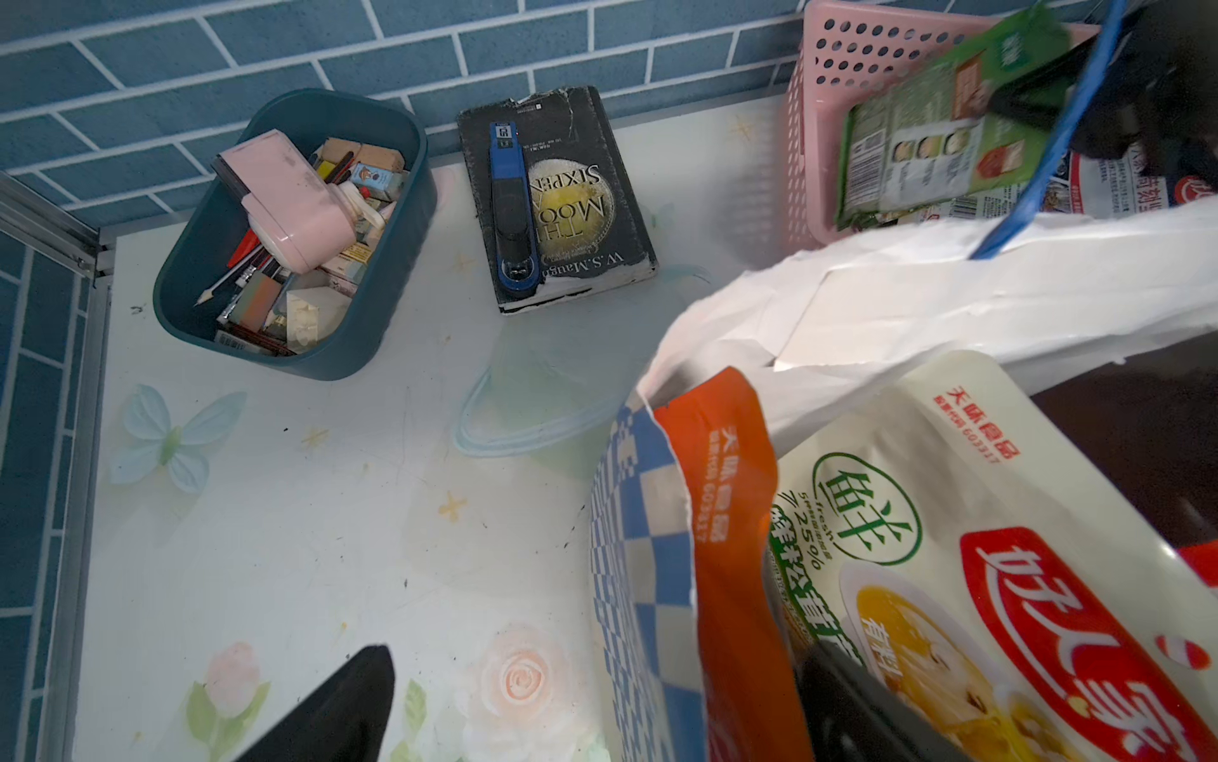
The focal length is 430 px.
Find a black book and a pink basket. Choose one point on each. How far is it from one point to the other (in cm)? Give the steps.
Black book: pixel (594, 244), depth ≈ 38.9 cm
Pink basket: pixel (864, 43), depth ≈ 40.4 cm
Gap in the image plane ≈ 31.6 cm
Depth gap = 40.4 - 38.9 = 1.5 cm
Straight-line distance = √(gap in the image plane² + depth gap²) = √(31.6² + 1.5²) = 31.6 cm
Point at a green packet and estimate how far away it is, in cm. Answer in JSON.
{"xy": [928, 149], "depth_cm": 35.0}
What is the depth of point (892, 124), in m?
0.377
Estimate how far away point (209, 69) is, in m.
0.355
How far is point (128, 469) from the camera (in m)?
0.355
